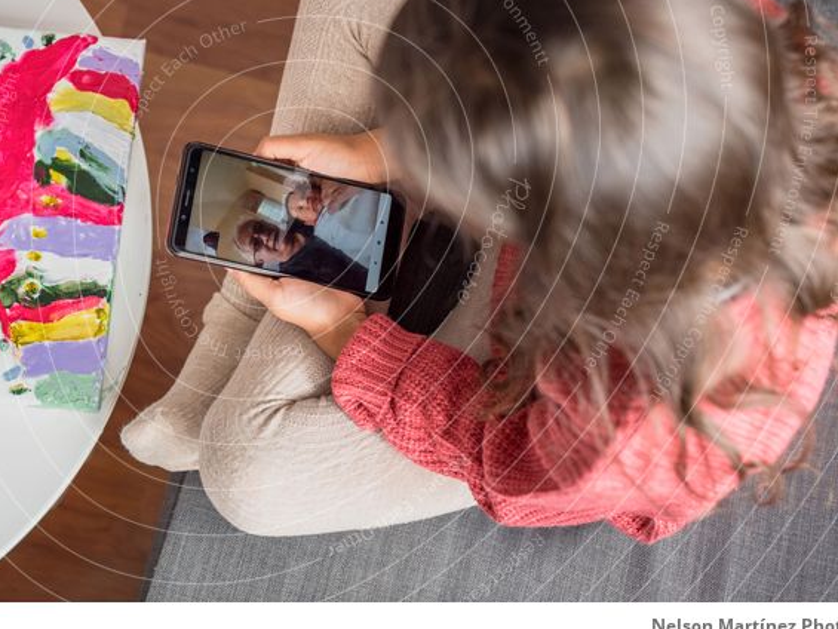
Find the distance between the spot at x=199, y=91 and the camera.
In this image, the depth of the spot at x=199, y=91 is roughly 44.3 inches.
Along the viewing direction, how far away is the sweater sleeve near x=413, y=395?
The depth at the sweater sleeve near x=413, y=395 is 30.2 inches.
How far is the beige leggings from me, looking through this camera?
The beige leggings lie at roughly 32.3 inches from the camera.
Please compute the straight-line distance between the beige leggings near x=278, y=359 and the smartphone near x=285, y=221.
The straight-line distance between the beige leggings near x=278, y=359 and the smartphone near x=285, y=221 is 3.8 inches.
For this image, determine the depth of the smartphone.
The smartphone sits 31.5 inches from the camera.
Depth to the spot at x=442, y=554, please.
In camera coordinates, the spot at x=442, y=554 has a depth of 34.0 inches.
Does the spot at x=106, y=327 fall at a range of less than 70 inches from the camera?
Yes
